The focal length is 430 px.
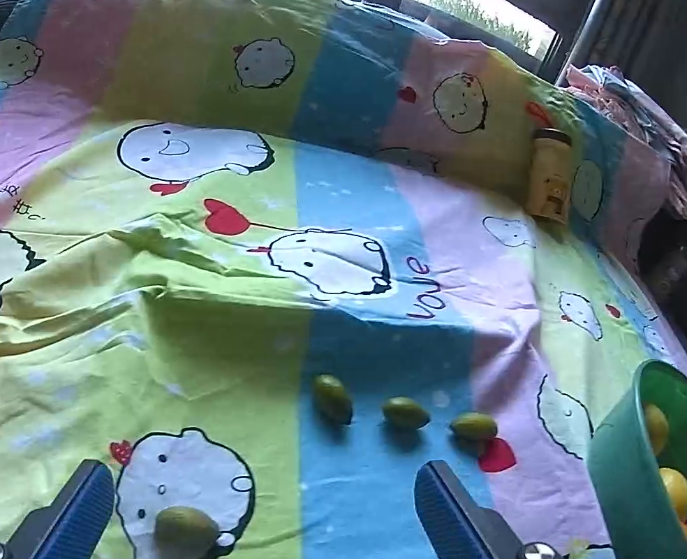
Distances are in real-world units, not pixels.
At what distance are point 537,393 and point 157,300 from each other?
257 mm

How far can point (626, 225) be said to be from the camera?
70.7 cm

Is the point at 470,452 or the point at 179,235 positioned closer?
the point at 470,452

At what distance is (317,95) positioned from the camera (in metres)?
0.53

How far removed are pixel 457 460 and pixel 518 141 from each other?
1.706ft

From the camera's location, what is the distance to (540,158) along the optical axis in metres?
0.58

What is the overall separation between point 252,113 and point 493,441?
46.3cm

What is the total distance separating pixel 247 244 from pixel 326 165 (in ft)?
0.65

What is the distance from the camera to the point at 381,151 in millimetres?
576

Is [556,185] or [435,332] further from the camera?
[556,185]

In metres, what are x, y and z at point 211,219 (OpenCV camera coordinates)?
(-0.100, -0.048, 0.320)

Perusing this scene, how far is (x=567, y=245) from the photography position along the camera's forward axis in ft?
1.87

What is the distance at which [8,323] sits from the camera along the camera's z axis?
18.9 cm

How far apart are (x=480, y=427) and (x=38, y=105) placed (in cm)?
54.7

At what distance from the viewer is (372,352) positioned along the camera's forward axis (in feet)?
0.86

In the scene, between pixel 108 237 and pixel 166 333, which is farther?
pixel 108 237

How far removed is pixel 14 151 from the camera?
32.7 centimetres

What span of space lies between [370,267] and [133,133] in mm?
298

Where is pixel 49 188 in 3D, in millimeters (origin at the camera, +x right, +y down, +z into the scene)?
(-246, -90, 301)

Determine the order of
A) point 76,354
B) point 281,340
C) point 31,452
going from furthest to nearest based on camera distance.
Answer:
1. point 281,340
2. point 76,354
3. point 31,452

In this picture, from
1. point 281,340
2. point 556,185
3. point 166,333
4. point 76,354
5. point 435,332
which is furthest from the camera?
point 556,185

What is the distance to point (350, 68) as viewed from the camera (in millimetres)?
524

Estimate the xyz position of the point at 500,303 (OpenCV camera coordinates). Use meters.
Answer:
(0.140, 0.017, 0.363)
